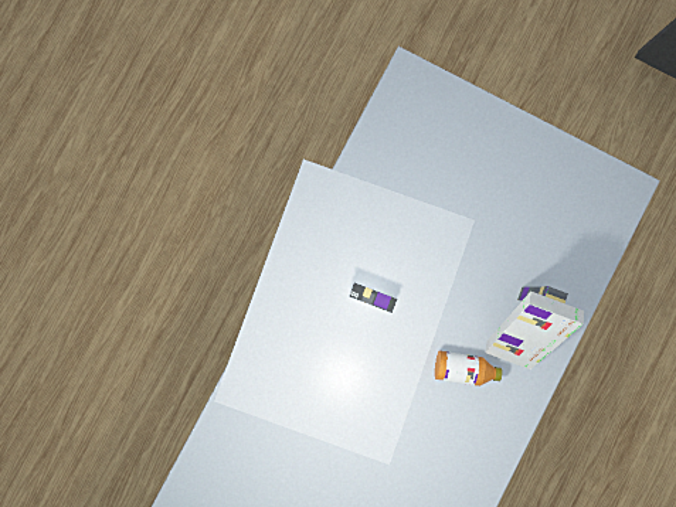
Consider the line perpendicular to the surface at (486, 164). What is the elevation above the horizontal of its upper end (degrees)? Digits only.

90

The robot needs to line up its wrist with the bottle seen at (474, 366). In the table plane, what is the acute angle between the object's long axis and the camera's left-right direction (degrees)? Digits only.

9

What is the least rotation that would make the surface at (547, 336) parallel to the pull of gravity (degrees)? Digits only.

34

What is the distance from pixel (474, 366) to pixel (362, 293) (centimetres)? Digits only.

29

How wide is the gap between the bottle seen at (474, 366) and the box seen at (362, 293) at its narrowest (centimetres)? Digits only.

14

